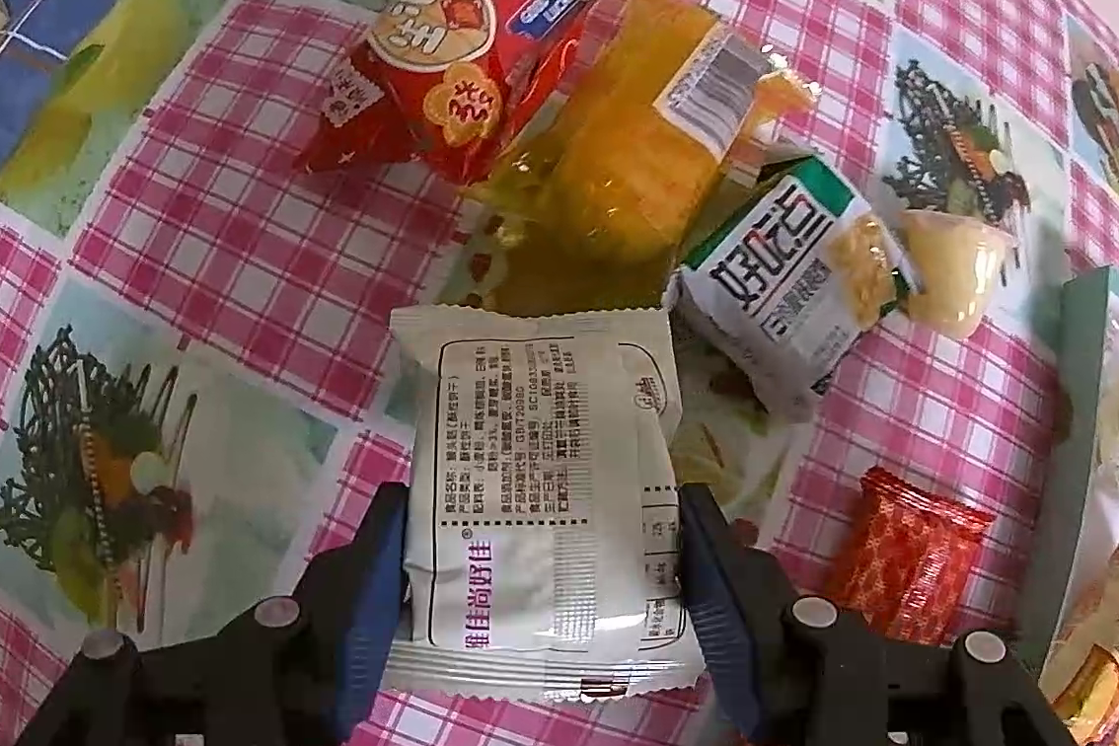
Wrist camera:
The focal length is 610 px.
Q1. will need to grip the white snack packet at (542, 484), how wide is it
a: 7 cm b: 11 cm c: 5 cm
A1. c

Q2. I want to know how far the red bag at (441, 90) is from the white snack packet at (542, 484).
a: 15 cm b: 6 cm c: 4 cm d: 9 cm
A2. d

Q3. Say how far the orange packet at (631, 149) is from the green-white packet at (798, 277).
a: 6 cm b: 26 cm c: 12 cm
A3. a

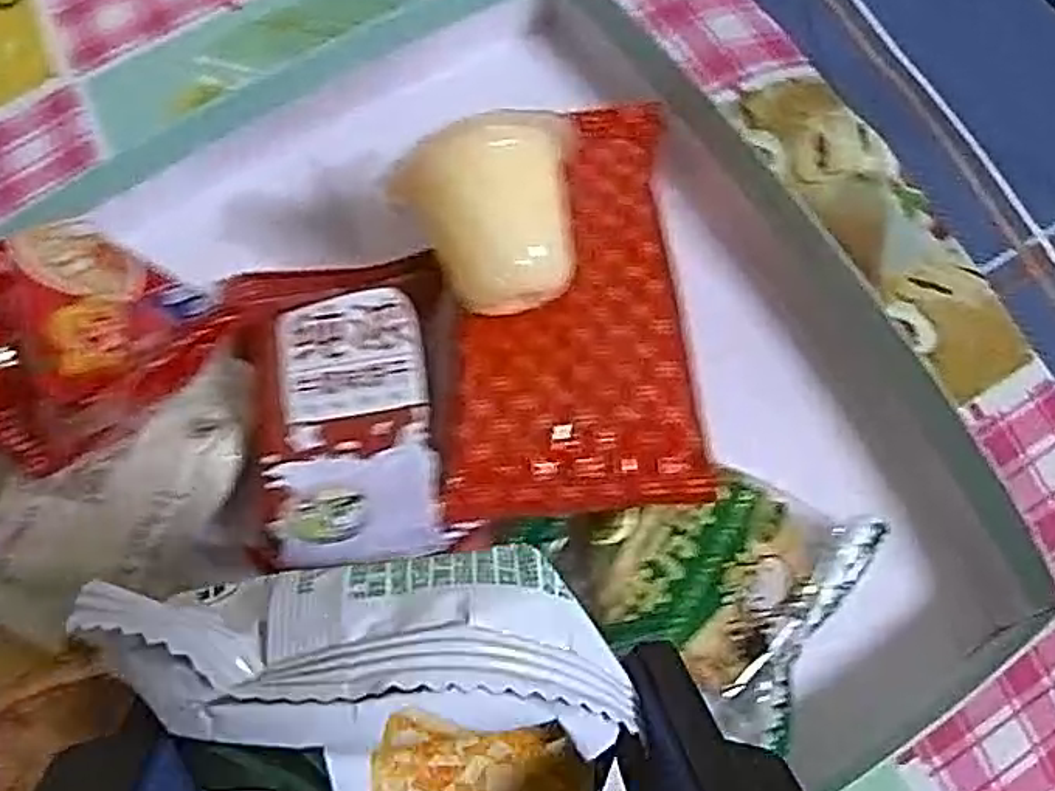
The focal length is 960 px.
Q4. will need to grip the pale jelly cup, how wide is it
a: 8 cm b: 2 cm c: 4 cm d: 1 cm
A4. c

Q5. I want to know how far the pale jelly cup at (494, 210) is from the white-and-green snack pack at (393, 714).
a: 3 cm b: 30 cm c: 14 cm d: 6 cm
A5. c

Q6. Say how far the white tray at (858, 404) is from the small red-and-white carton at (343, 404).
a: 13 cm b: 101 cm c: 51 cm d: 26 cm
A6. a

